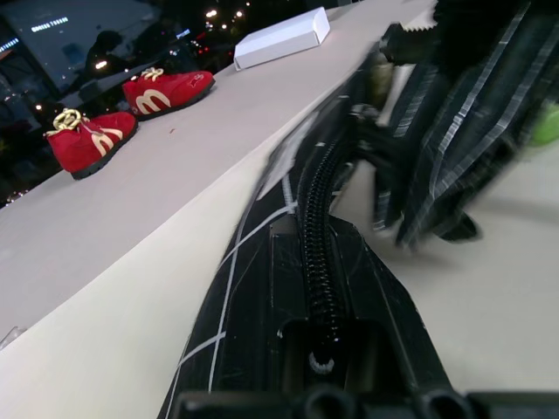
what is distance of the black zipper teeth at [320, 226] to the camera 7.8 centimetres
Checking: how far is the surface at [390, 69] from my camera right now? 13.1 centimetres
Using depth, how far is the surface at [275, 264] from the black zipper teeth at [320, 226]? 1.5 centimetres
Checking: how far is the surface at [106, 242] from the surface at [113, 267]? 5.2 centimetres
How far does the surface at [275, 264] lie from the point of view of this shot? 6.9 centimetres
